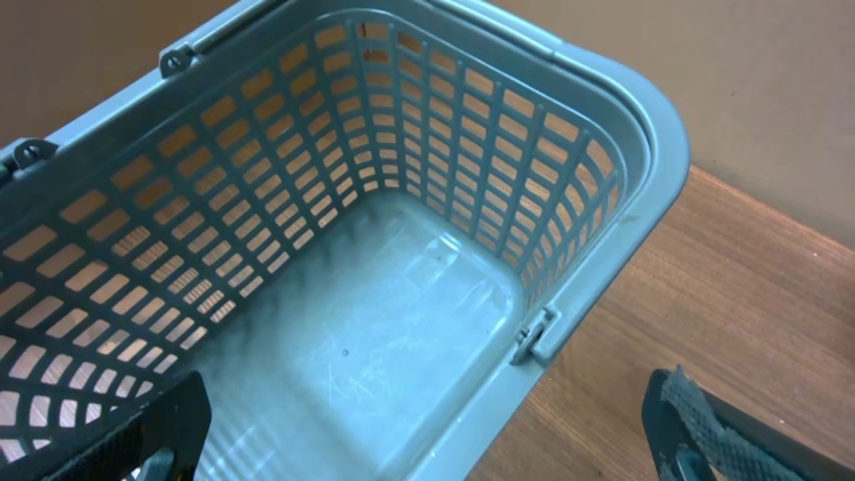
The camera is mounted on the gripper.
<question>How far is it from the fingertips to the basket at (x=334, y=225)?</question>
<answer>418 mm</answer>
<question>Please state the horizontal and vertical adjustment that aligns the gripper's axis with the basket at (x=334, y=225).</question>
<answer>left: 107 mm, down: 129 mm</answer>
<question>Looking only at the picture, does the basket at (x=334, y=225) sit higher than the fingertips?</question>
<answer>yes</answer>
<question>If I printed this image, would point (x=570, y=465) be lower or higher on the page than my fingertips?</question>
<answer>lower</answer>
